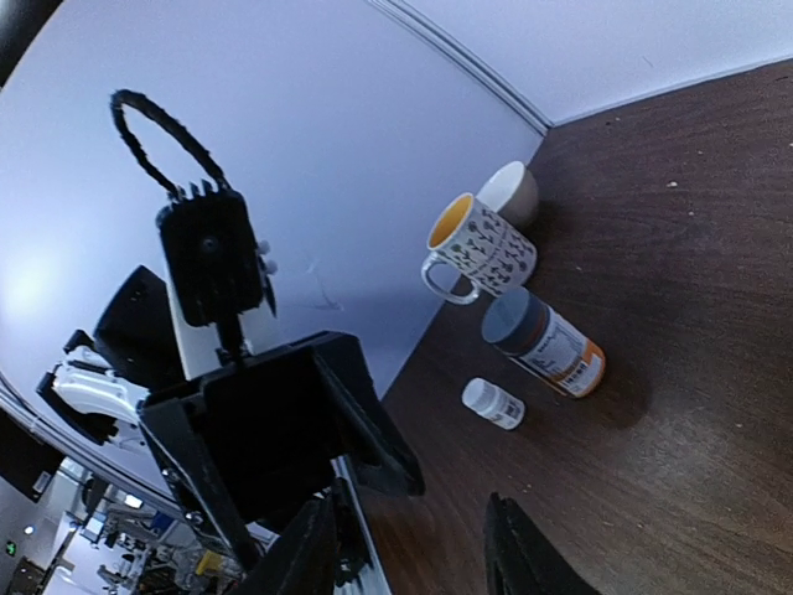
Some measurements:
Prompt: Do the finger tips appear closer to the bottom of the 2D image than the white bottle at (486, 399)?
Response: Yes.

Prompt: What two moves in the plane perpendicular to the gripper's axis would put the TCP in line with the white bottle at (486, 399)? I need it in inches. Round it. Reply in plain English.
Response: In the end effector's frame, pointing the fingers straight at the white bottle at (486, 399) calls for a shift of 3 inches right and 6 inches down.

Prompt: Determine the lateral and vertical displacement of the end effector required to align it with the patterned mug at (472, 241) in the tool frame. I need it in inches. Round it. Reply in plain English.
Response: The in-plane displacement from the gripper axis to the patterned mug at (472, 241) amounts to 3 inches right and 2 inches down.

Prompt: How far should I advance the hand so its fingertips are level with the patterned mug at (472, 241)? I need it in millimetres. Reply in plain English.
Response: The fingertips would draw even with the patterned mug at (472, 241) after a forward move of 404 millimetres.

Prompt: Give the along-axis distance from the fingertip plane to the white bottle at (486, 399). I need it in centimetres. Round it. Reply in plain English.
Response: The forward distance from the fingertips along the tool axis to the white bottle at (486, 399) is 24 centimetres.

